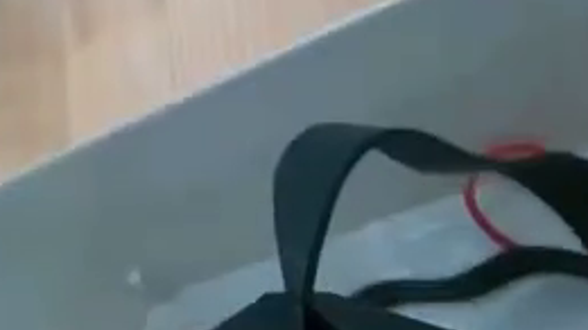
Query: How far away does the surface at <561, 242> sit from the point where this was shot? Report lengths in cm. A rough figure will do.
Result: That's 18 centimetres.
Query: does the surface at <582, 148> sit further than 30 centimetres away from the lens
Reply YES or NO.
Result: NO
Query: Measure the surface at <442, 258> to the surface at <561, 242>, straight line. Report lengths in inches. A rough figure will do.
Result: Roughly 1 inch in a straight line.
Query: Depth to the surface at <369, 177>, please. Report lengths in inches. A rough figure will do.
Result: It's 7 inches away.
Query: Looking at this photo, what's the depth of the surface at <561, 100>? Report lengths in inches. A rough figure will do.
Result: It's 6 inches away.
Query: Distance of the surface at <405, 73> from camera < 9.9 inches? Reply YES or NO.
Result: YES
